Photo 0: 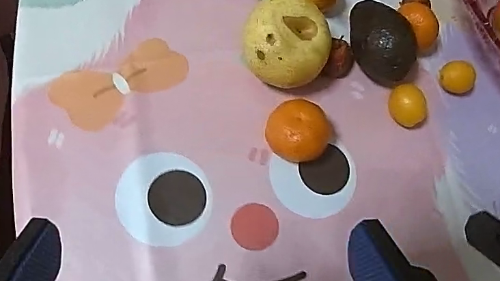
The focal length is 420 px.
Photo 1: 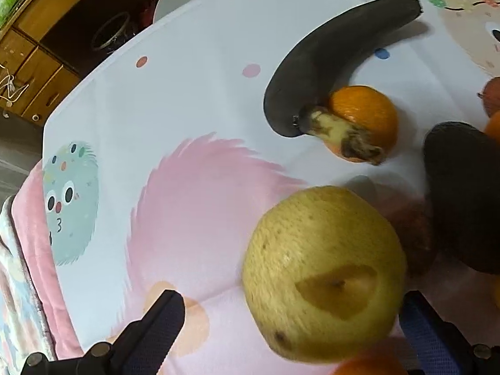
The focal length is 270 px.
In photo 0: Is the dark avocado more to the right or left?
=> right
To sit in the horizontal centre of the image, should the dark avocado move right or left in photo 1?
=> left
